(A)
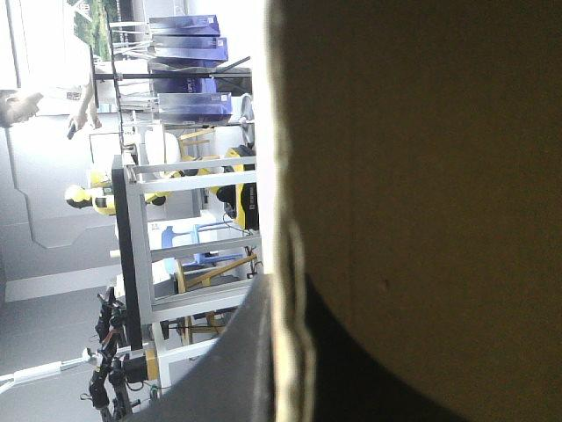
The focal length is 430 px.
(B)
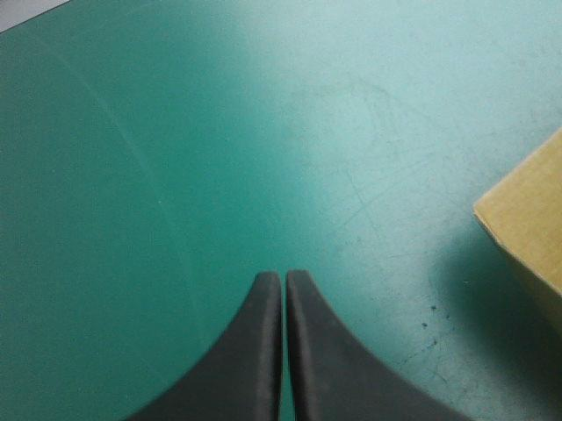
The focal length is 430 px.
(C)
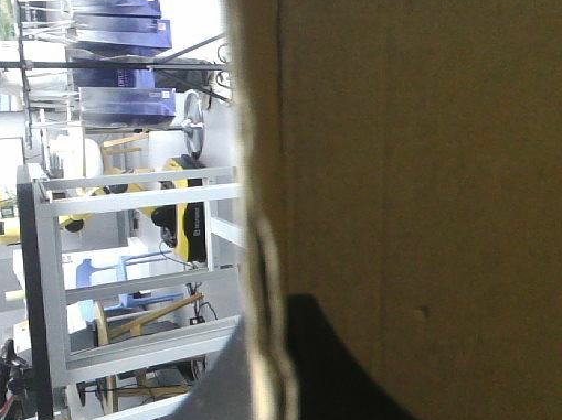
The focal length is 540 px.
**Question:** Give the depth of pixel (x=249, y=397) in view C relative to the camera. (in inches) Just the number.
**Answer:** 3.1

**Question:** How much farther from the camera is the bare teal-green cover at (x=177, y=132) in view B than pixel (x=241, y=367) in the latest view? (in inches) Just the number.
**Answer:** 12.1

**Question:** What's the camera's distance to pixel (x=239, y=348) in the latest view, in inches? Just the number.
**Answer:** 3.7

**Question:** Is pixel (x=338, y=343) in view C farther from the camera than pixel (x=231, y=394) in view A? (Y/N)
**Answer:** Y

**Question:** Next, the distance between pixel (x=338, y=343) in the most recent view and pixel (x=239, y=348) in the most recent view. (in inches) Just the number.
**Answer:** 0.7

